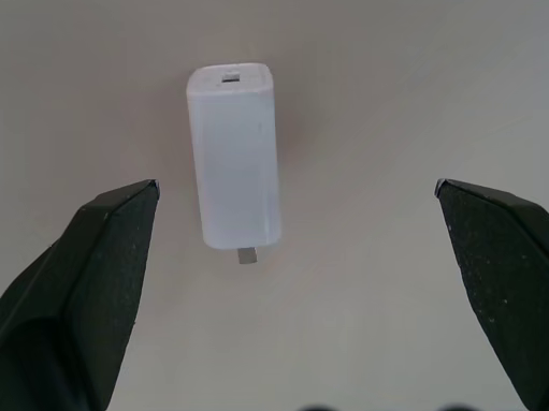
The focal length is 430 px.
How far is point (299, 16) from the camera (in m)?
0.121
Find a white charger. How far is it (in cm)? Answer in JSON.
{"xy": [230, 97], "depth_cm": 10.4}
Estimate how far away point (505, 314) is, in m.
0.076
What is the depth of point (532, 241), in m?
0.069
